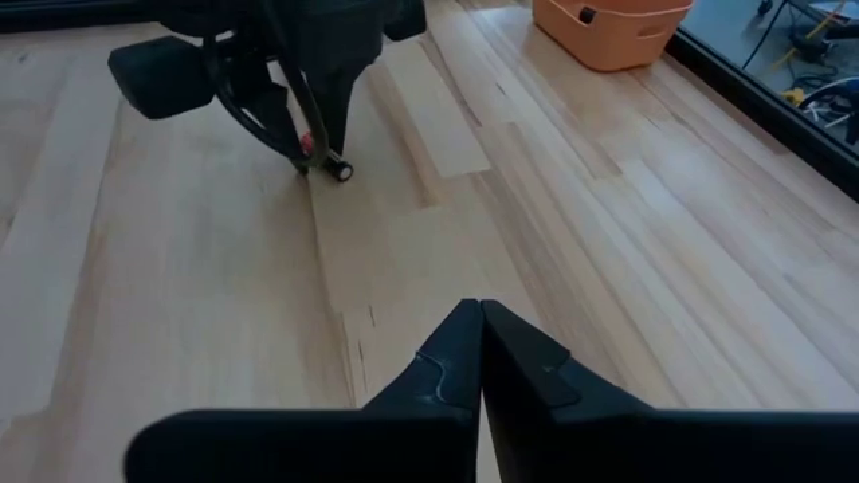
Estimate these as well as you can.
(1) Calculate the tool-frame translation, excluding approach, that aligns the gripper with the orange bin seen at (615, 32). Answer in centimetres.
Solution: 15.1 cm right and 9.7 cm up.
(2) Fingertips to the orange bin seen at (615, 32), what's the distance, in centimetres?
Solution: 37.9 cm.
